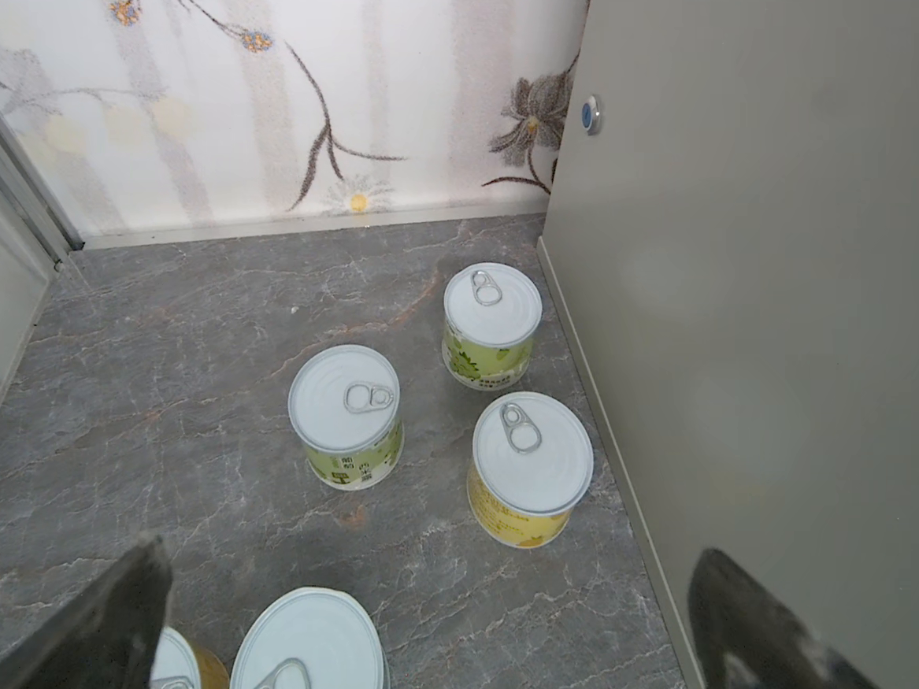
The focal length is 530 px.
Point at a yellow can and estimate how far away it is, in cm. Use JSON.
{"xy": [535, 457], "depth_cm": 32.9}
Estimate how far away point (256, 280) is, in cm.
50.2
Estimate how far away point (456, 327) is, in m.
0.393
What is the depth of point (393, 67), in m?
0.483
